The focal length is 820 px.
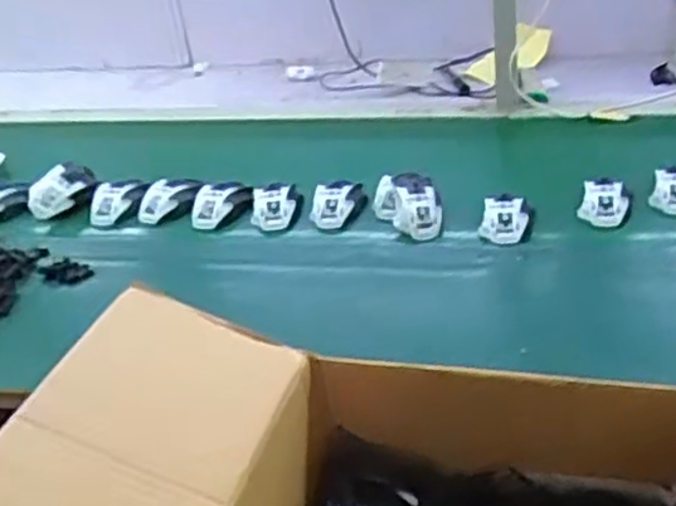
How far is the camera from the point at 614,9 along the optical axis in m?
1.624

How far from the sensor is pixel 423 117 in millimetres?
1504

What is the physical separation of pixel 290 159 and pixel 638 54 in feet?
2.542

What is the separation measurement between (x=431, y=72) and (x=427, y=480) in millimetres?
1070

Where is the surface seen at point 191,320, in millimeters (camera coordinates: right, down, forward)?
(-132, 61, 766)

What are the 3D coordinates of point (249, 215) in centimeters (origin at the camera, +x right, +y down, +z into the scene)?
(-12.9, -5.6, 122.2)

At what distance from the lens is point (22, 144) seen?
157.0cm

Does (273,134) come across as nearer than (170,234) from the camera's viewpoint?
No

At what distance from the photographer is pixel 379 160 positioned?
1462 millimetres

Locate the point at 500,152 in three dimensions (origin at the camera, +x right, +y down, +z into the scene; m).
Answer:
(0.288, -0.177, 1.422)

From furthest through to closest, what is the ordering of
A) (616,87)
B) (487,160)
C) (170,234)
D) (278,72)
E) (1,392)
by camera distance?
(278,72) → (616,87) → (487,160) → (170,234) → (1,392)

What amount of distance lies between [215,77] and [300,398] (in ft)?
3.849

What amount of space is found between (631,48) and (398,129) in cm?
57.5

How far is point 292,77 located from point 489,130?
501 millimetres

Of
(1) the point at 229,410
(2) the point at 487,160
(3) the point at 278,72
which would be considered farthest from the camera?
(3) the point at 278,72

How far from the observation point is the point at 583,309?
1.021 m

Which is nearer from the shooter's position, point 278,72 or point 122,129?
point 122,129

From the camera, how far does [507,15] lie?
170.3 centimetres

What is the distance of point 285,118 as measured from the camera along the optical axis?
1.515m

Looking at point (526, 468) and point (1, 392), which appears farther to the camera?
point (1, 392)

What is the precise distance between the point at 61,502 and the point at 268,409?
0.179 metres

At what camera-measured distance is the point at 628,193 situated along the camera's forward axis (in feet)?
3.770

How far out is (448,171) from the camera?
1.393 meters
